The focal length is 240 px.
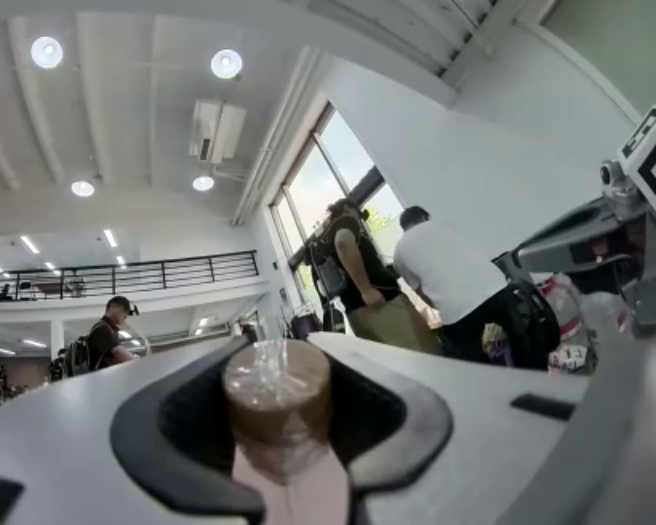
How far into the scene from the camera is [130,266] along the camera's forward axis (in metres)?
4.739

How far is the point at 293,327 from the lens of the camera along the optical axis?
5095 millimetres

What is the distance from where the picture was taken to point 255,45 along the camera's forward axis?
325.6 centimetres

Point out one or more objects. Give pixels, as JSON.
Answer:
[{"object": "cap", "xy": [276, 392]}]

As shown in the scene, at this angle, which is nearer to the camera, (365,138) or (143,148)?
(365,138)

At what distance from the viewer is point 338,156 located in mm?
4246

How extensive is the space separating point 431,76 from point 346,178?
2.519 m

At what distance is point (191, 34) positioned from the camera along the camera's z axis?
100.88 inches

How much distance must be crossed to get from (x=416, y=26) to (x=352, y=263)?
204.9cm

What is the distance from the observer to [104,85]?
254.4 centimetres

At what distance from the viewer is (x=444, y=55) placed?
1834 mm

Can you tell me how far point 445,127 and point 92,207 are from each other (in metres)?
7.552

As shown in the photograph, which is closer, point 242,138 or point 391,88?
point 391,88

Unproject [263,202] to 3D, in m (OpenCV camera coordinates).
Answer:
(-1.723, -1.608, 6.167)

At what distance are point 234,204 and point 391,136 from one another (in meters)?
5.462

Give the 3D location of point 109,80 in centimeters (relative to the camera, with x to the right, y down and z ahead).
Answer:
(-402.4, -337.0, 252.5)

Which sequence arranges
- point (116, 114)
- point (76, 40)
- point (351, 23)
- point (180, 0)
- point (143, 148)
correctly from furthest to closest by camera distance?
point (143, 148), point (116, 114), point (76, 40), point (351, 23), point (180, 0)

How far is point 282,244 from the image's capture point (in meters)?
6.095
